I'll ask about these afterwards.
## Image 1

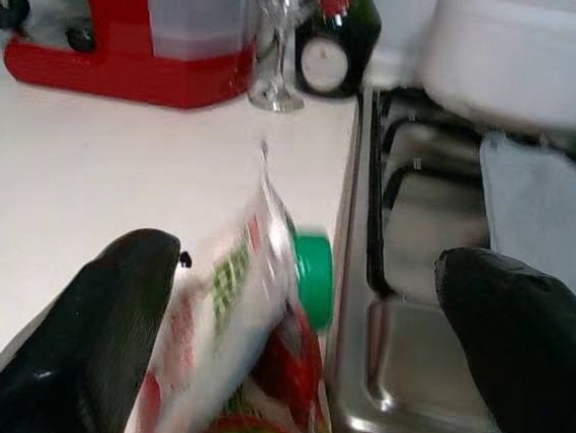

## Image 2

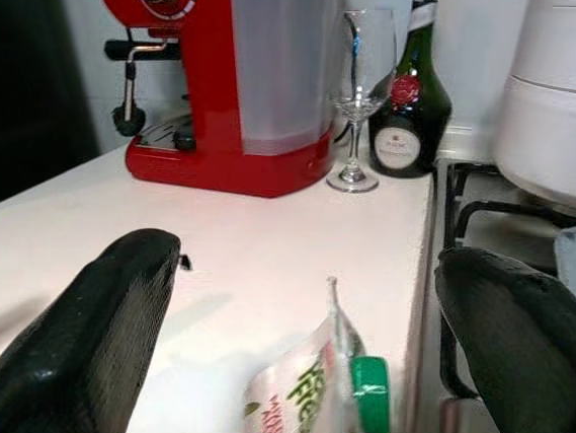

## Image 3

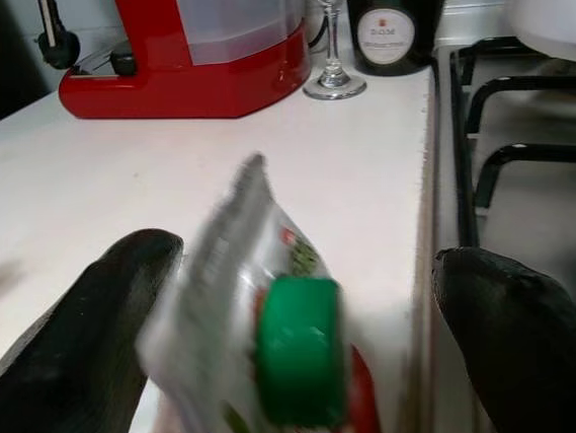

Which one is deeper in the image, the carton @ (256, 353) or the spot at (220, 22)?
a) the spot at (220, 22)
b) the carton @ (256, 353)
a)
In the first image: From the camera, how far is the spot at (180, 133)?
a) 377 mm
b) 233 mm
a)
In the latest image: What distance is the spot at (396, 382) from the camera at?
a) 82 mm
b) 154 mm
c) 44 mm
b)
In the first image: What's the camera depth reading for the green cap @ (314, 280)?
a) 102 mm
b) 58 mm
a)
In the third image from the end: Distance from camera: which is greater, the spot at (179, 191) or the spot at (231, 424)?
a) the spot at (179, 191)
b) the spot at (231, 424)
a)
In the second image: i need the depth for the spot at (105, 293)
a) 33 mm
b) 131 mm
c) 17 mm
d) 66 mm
d)
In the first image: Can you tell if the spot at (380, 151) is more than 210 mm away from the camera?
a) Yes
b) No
a)
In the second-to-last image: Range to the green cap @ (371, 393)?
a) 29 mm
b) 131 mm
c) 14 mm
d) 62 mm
b)
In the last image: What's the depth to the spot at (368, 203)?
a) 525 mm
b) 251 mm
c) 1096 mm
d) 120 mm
b)
